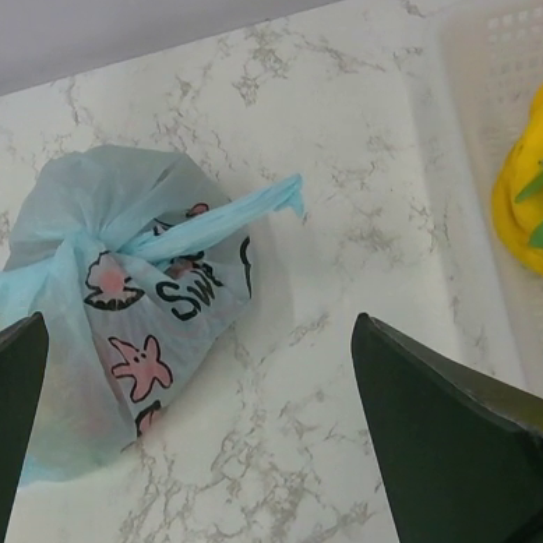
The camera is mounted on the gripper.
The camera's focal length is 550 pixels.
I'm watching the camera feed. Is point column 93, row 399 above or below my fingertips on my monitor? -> Point column 93, row 399 appears below the fingertips in the image.
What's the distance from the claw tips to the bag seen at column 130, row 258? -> The bag seen at column 130, row 258 is 238 mm away.
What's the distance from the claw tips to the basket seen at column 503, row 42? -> The basket seen at column 503, row 42 is 408 mm away.
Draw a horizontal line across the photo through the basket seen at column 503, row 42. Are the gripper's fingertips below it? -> Yes.
